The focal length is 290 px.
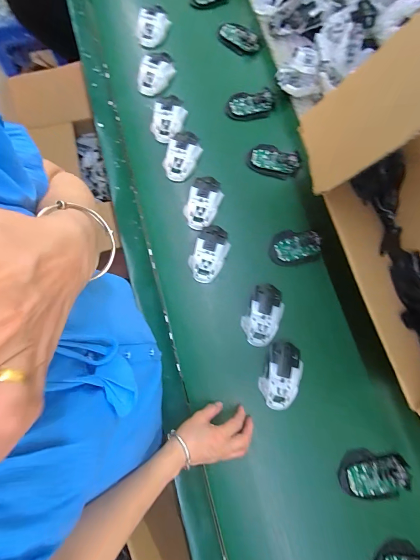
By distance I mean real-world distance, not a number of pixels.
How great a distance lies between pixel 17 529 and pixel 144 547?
47.6cm

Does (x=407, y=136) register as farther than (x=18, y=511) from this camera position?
Yes

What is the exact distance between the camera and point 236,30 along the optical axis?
708 millimetres

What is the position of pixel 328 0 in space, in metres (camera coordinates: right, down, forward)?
(0.265, -0.624, 0.649)

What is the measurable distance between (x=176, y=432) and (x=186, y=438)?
1.9cm

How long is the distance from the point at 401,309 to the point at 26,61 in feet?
6.227

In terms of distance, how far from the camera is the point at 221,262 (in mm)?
567

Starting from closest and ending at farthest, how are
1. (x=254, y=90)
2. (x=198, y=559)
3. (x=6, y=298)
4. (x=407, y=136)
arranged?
1. (x=6, y=298)
2. (x=407, y=136)
3. (x=198, y=559)
4. (x=254, y=90)

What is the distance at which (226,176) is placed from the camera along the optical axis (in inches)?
24.64

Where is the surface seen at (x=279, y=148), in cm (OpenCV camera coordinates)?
(15.1, -28.7, 63.4)

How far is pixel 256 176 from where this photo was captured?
63.0cm

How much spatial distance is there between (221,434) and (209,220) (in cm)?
38.6

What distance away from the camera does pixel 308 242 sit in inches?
23.15

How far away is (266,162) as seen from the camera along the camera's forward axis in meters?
0.632

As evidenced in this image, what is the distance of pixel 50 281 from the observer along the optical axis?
0.153m

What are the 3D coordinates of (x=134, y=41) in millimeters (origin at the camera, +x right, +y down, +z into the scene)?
(-183, -581, 708)

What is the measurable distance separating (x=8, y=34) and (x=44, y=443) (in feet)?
5.234

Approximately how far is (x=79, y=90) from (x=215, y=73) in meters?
0.587

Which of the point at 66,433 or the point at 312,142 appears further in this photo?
the point at 312,142

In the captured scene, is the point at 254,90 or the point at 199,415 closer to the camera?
the point at 199,415

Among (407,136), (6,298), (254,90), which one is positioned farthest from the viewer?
(254,90)

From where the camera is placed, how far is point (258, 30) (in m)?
0.722

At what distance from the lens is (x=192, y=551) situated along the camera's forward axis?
462 millimetres
